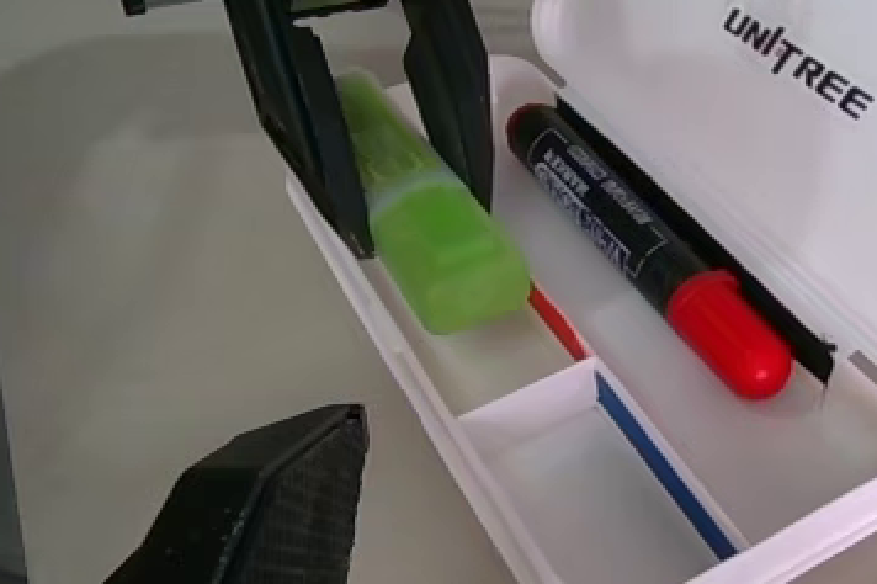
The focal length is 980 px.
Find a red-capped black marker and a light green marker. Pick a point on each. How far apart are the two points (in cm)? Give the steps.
Red-capped black marker: pixel (703, 301), depth ≈ 23.9 cm
Light green marker: pixel (449, 257), depth ≈ 21.7 cm
Difference across the image ≈ 6.0 cm
Depth difference = 23.9 - 21.7 = 2.2 cm
Distance = √(difference across the image² + depth difference²) = √(6.0² + 2.2²) = 6.4 cm
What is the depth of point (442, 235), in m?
0.220
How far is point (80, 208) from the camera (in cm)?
31.3
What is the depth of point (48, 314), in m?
0.279
